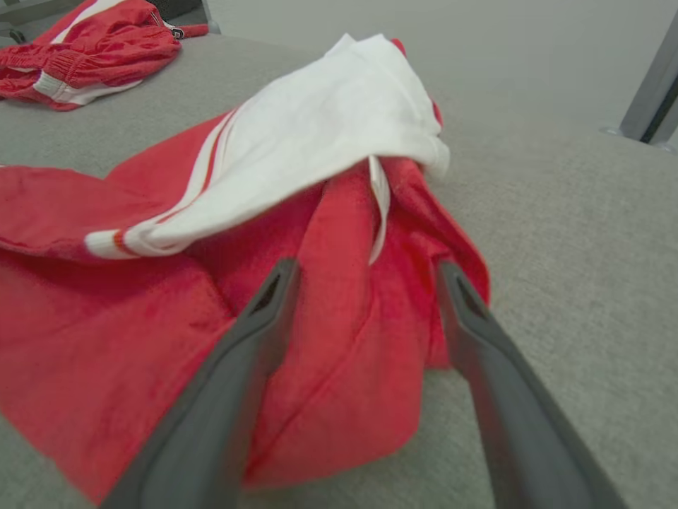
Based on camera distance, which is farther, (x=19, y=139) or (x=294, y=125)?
(x=19, y=139)

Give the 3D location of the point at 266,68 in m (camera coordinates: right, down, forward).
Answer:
(-0.071, -0.184, 0.346)

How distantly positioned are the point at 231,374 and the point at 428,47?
638mm

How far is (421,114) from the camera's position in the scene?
0.448 feet

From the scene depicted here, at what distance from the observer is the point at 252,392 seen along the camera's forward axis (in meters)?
0.07

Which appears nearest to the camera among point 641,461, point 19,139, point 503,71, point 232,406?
point 232,406

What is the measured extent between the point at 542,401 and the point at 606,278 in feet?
0.35

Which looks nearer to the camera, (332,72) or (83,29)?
(332,72)

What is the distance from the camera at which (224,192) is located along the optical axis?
117mm

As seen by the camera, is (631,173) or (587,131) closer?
(631,173)

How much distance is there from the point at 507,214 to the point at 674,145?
0.45m

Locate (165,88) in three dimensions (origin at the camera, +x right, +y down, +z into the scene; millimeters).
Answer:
(-153, -148, 316)

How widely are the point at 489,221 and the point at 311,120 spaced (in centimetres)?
9.7

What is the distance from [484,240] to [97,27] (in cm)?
47.9

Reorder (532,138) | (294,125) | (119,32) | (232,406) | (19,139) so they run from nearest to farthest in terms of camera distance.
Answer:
1. (232,406)
2. (294,125)
3. (532,138)
4. (19,139)
5. (119,32)

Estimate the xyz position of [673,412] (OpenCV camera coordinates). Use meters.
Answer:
(0.108, 0.051, 0.099)

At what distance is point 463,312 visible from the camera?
8.3cm

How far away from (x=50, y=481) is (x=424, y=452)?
0.12m

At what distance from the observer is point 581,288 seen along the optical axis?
0.439 ft

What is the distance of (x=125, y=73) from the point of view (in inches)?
12.20

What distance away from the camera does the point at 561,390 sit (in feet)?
0.35

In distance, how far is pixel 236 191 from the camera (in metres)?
0.12

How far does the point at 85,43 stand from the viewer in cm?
35.3
